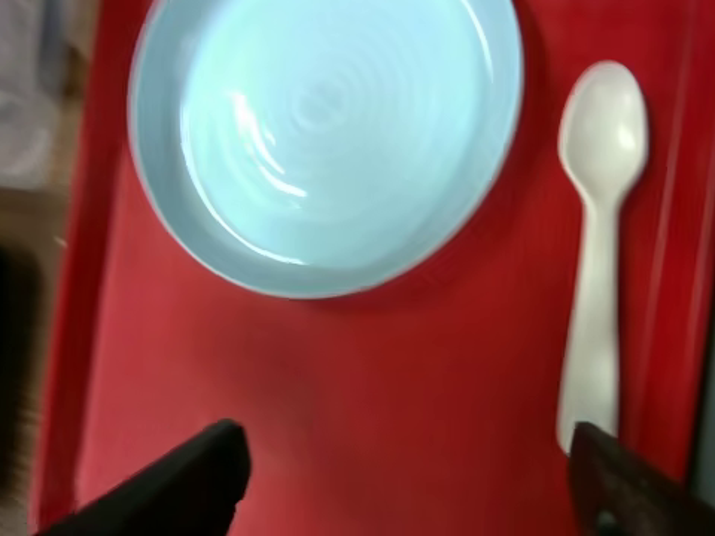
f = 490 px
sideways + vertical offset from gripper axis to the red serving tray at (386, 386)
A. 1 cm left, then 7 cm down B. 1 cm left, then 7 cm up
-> A. 1 cm left, then 7 cm down
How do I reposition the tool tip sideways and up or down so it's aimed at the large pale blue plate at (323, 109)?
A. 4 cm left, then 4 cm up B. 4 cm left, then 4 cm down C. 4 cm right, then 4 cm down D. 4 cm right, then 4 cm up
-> A. 4 cm left, then 4 cm up
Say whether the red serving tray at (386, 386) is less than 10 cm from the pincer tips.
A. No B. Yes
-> A. No
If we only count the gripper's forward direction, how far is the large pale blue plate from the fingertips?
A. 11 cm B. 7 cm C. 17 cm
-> C. 17 cm
